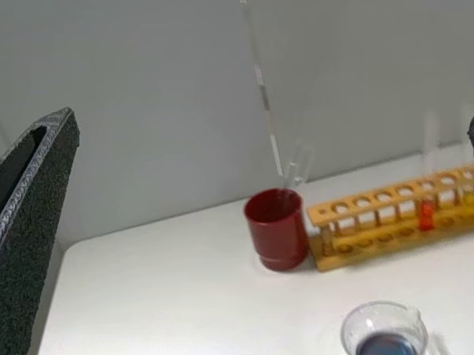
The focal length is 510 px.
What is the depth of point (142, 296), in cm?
71.6
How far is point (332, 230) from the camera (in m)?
0.732
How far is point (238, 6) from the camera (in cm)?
72.1
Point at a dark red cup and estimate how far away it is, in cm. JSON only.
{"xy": [276, 249], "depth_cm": 67.3}
